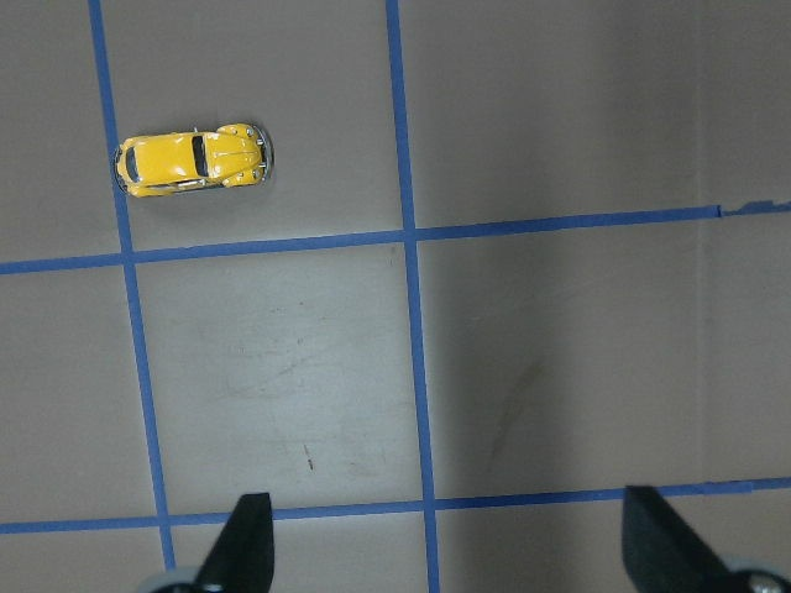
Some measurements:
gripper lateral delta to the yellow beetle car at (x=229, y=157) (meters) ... left by 0.146
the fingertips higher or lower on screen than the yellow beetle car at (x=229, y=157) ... lower
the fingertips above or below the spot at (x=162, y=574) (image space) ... above
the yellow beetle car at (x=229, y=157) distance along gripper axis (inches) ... 11.8
